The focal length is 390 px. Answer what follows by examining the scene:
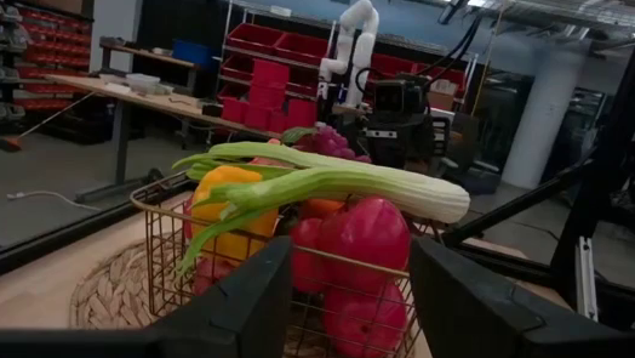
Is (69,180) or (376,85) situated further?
(69,180)

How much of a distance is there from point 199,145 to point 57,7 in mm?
1908

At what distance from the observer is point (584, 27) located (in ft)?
15.896

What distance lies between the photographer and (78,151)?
144.08 inches

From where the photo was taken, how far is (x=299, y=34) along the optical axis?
439.6 centimetres

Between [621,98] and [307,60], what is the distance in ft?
12.462

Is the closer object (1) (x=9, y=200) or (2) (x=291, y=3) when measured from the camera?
(1) (x=9, y=200)

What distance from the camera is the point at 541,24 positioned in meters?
5.014

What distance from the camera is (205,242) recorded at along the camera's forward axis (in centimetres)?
30.9

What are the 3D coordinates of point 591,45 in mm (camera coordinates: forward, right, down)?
(5041, 3553, -1725)

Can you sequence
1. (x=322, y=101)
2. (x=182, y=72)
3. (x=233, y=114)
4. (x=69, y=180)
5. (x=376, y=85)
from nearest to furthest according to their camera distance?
(x=376, y=85), (x=233, y=114), (x=322, y=101), (x=69, y=180), (x=182, y=72)

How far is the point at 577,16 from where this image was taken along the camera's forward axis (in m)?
4.726

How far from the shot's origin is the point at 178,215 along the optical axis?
317 millimetres

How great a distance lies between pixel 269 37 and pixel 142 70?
5.214ft

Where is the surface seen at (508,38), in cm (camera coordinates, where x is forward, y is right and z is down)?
(515.1, 251.0, -184.8)

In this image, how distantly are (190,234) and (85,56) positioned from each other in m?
5.007

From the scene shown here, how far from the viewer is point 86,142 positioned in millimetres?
3930

